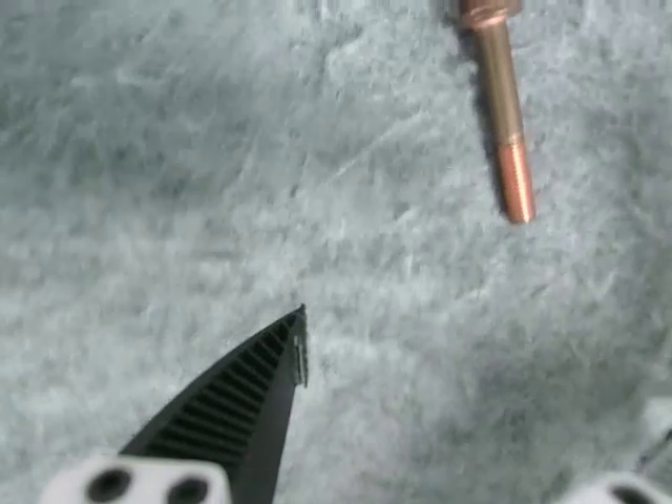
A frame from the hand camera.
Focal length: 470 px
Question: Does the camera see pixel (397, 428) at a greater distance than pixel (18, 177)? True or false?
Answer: true

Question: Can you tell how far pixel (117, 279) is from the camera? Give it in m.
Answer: about 0.161 meters

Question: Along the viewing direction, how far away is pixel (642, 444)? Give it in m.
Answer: about 0.183 meters

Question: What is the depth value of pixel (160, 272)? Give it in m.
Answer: about 0.162 meters

